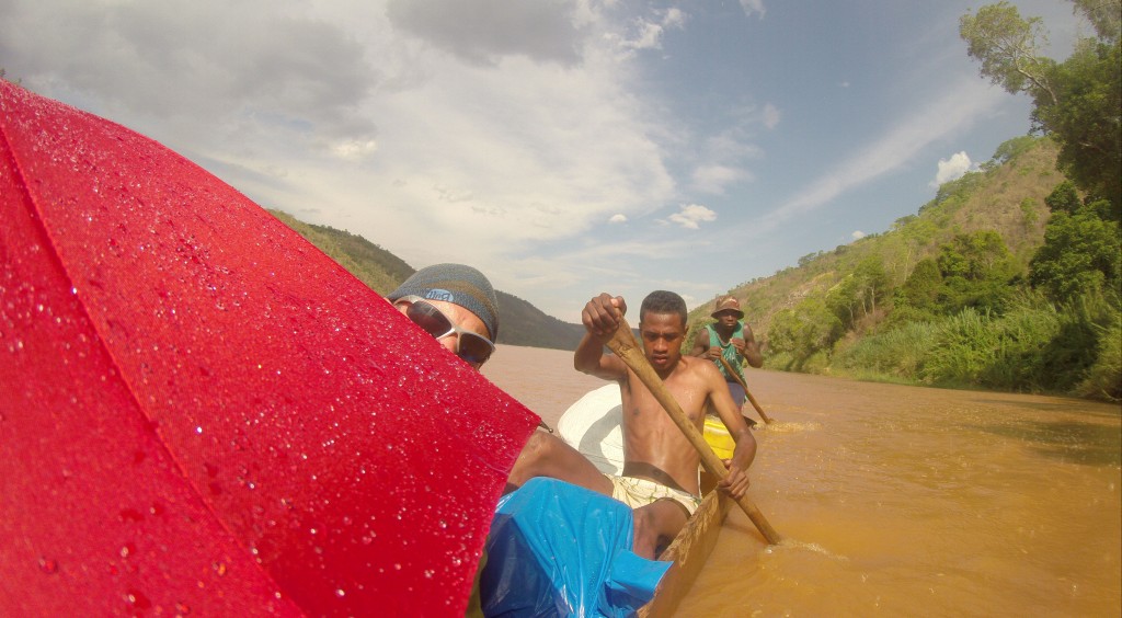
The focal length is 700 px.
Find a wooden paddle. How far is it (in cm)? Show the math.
Location: (680, 419)
Edges: (615, 333), (775, 544)
Apparent size = √((775 − 615)² + (544 − 333)²) = 265 px
Physical size ≈ 83.4 cm
Depth = focal length × physical size / apparent size = 700 × 83.4 / 265 = 220.3 cm
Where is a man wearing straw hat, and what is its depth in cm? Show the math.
Location: (729, 344)
Edges: (719, 297), (741, 405)
Apparent size = √((741 − 719)² + (405 − 297)²) = 110 px
Physical size ≈ 75.4 cm
Depth = focal length × physical size / apparent size = 700 × 75.4 / 110 = 479.8 cm
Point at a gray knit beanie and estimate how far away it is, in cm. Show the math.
Location: (455, 290)
Edges: (410, 277), (497, 305)
Apparent size = √((497 − 410)² + (305 − 277)²) = 91 px
Physical size ≈ 21.1 cm
Depth = focal length × physical size / apparent size = 700 × 21.1 / 91 = 162.3 cm
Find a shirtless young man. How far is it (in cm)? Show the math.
Location: (648, 424)
Edges: (648, 296), (650, 557)
Apparent size = √((650 − 648)² + (557 − 296)²) = 261 px
Physical size ≈ 95.0 cm
Depth = focal length × physical size / apparent size = 700 × 95.0 / 261 = 254.8 cm
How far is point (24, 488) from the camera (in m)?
0.710
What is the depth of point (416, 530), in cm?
81.9
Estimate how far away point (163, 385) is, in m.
0.749
